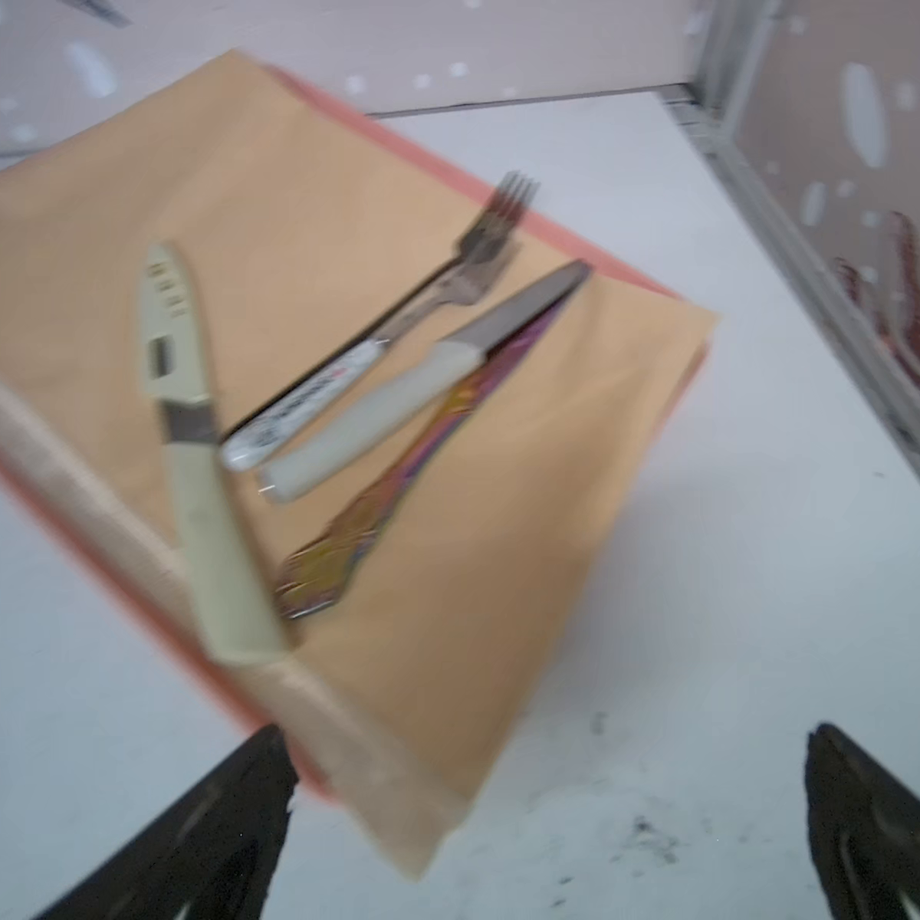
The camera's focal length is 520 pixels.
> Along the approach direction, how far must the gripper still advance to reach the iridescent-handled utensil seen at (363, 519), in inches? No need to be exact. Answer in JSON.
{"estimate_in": 5}
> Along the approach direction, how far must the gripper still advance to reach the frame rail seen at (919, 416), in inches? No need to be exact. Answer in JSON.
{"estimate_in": 9}
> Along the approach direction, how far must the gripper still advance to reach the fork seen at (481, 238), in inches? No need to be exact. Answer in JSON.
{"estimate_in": 10}
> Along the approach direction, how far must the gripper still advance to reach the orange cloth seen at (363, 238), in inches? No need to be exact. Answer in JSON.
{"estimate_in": 10}
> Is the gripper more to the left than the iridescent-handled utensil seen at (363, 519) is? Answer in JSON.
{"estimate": false}
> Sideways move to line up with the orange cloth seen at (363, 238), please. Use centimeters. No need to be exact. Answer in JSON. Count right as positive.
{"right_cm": -10}
